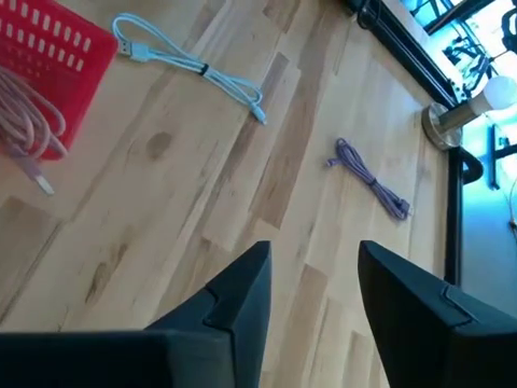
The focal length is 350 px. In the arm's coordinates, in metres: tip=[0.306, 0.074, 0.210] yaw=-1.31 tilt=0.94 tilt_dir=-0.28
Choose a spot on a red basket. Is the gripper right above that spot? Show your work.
Red basket: pixel (29, 33)
Spot straight below the gripper: (135, 310)
Gap right in the picture ~ -0.119 m
Gap up in the picture ~ 0.191 m
Picture right, in the arm's axes = (cos(yaw), sin(yaw)) = (cos(-1.31), sin(-1.31)) = (0.258, -0.966)
Picture up, in the arm's axes = (-sin(yaw), cos(yaw)) = (0.966, 0.258)
Move = gap right * picture right + gap up * picture up = -0.119 * (0.258, -0.966) + 0.191 * (0.966, 0.258) = (0.154, 0.164) m
Target = tip + move = (0.306, 0.074) + (0.154, 0.164) = (0.460, 0.238) m
Distance to move = sqrt(0.154**2 + 0.164**2) = 0.225 m
Lined up (within 0.02 m)? 0.225 >= 0.02, so no
